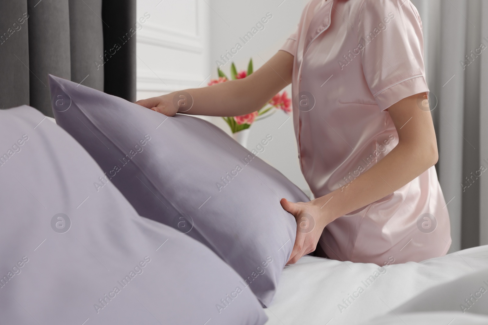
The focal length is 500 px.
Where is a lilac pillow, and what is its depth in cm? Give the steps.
Location: (188, 179)
Opposite edges: (49, 83), (291, 249)
Size in the image = √((291 - 49)² + (249 - 83)²) = 293 px
Physical size ≈ 60.0 cm
Depth = focal length × physical size / size in the image = 500 × 60.0 / 293 = 102.4 cm
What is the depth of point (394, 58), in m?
1.192
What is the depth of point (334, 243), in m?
1.349
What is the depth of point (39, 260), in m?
0.702
